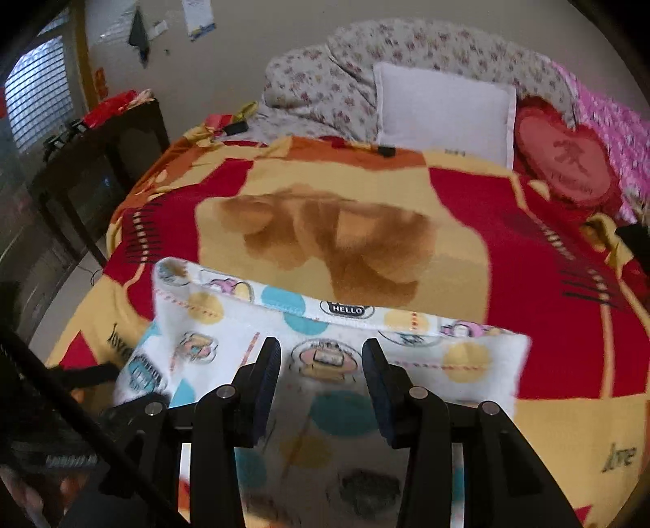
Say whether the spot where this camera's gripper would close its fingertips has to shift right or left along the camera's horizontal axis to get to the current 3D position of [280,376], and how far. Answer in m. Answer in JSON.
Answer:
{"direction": "left", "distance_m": 0.025}

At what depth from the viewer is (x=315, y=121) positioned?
0.642 meters

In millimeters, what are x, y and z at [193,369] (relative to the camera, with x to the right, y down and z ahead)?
(-86, 60, 145)

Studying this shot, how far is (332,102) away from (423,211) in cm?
56.7

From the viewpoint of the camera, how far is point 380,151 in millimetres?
335

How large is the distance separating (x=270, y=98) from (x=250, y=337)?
827 mm

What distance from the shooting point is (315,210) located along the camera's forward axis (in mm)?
180

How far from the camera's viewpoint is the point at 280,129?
0.608 meters

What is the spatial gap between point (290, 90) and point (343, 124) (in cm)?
22.2

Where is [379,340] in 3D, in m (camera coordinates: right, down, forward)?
(0.035, 0.036, 0.142)

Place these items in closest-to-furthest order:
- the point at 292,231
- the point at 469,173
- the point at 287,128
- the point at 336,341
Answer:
1. the point at 336,341
2. the point at 292,231
3. the point at 469,173
4. the point at 287,128

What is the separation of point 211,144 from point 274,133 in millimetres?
170

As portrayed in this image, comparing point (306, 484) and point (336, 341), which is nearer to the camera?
point (306, 484)

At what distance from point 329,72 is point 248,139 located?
0.333m

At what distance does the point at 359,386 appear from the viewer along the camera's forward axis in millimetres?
128

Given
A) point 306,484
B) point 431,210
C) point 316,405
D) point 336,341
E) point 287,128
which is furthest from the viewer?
point 287,128

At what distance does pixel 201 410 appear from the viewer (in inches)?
2.58

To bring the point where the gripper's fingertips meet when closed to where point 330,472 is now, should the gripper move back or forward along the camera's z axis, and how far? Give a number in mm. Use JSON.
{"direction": "back", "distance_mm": 30}

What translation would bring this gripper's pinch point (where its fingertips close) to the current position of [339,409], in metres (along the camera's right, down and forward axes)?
(0.009, 0.033, -0.008)

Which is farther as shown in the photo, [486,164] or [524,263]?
[486,164]

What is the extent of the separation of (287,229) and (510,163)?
2.035 ft

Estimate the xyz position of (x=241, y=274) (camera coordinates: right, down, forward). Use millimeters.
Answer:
(-68, -5, 207)

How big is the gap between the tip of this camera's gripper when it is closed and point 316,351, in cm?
1.6

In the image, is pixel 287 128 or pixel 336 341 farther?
pixel 287 128

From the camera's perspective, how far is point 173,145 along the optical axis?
49.6 cm

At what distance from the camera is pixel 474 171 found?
0.268 metres

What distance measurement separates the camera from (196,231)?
0.723ft
